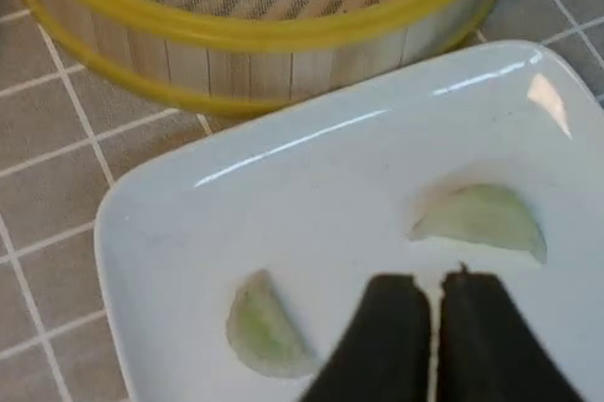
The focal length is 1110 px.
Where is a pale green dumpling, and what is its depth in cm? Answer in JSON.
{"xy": [268, 344], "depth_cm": 43.9}
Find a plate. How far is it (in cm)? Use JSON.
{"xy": [290, 196], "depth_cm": 48.5}
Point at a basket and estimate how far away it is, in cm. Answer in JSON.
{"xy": [203, 42], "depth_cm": 45.7}
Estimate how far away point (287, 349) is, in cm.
44.0
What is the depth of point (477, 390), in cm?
9.0
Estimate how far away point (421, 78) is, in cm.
51.0
